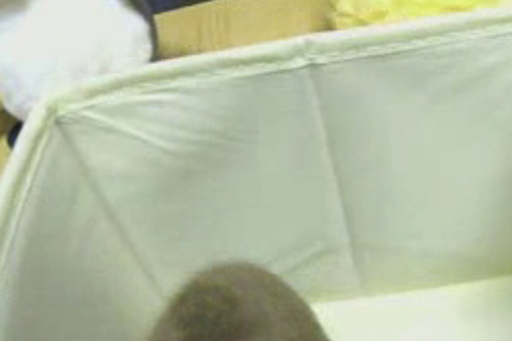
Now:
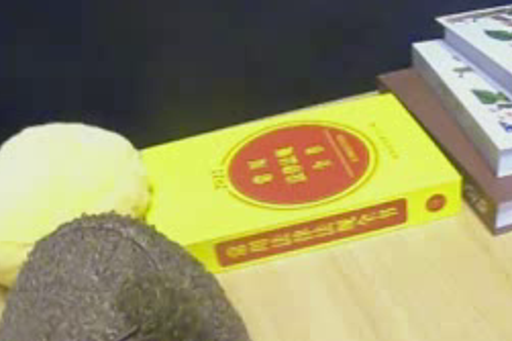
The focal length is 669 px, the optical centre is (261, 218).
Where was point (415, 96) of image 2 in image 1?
out of view
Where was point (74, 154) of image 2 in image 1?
out of view
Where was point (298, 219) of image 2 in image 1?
out of view
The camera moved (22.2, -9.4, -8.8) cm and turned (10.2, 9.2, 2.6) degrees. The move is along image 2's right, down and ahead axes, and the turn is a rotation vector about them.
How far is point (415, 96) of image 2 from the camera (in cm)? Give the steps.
In image 1: out of view, so can't triangulate
Depth ≈ 63.0 cm
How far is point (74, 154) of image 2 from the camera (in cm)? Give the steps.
In image 1: out of view, so can't triangulate
Depth ≈ 49.7 cm
